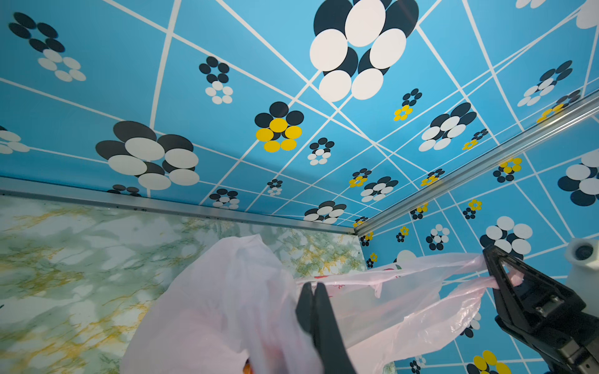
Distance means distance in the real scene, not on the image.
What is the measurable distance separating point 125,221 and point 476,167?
0.875 m

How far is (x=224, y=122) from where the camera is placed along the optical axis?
0.359 metres

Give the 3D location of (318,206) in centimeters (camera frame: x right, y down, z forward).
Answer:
(2.2, 9.6, 67.5)

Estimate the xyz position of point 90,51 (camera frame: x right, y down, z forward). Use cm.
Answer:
(-26.1, -13.4, 24.5)

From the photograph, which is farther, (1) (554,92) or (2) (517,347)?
(2) (517,347)

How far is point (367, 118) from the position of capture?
0.419 m

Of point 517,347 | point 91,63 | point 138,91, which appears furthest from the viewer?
point 517,347

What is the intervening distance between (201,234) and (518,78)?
724 mm

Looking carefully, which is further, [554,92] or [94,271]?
[554,92]

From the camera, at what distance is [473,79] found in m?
0.394

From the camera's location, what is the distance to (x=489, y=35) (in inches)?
12.94

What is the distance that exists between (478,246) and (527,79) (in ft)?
1.362

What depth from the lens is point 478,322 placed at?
567mm

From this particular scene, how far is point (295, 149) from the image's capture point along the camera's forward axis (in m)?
0.446

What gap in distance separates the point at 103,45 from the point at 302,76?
0.241 metres

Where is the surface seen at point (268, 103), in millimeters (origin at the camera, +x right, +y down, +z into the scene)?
(-72, -110, 348)

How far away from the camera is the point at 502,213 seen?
575 millimetres

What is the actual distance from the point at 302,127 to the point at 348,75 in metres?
0.119

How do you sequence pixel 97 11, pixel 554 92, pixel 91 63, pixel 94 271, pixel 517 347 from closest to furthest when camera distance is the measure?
pixel 97 11 → pixel 91 63 → pixel 94 271 → pixel 554 92 → pixel 517 347

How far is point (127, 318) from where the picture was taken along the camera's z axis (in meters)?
0.340

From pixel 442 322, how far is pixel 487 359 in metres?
0.505

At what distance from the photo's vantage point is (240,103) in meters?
0.337

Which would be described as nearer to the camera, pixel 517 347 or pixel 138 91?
pixel 138 91
